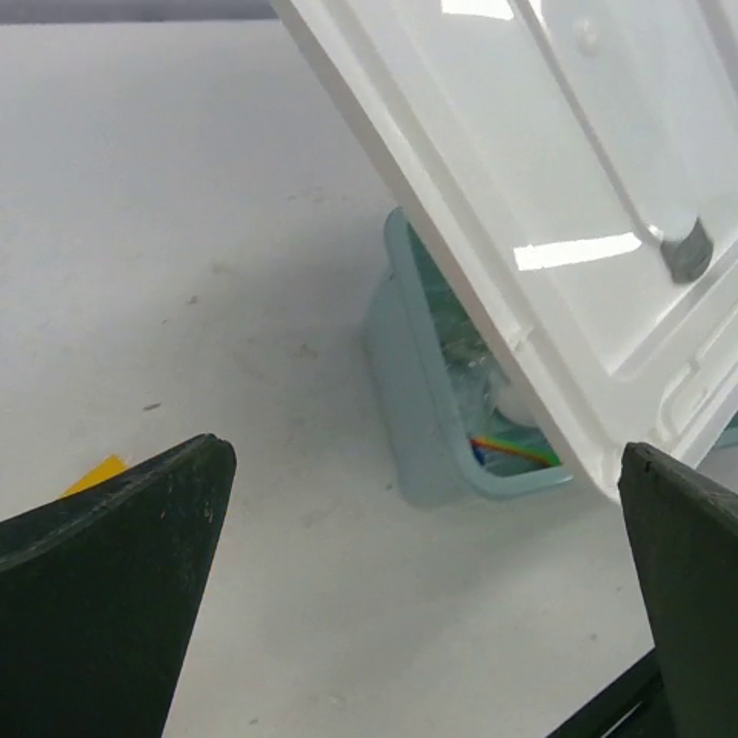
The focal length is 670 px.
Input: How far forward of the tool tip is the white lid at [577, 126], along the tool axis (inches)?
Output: 5.4
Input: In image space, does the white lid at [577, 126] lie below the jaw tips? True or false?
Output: False.
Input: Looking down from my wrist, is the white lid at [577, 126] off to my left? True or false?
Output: False.
